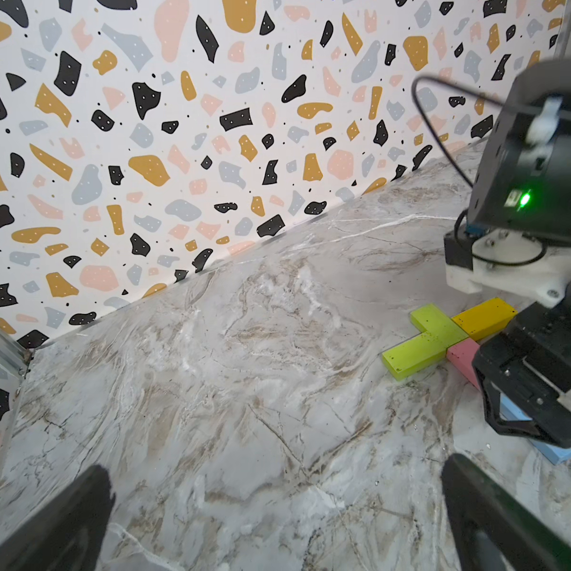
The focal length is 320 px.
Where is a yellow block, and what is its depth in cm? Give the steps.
Pixel: (485, 319)
Edges: (463, 329), (511, 307)
Size in the image = sqrt((511 - 463)**2 + (329 - 307)**2) = 53 px
Actual size ~ 6.0 cm
Depth = focal length * actual size / size in the image = 320 * 6.0 / 53 = 36.2 cm
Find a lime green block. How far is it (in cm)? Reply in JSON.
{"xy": [428, 318], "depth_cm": 37.0}
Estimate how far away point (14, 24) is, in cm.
36.1
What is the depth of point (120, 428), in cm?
39.5
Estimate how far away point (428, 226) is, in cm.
50.4
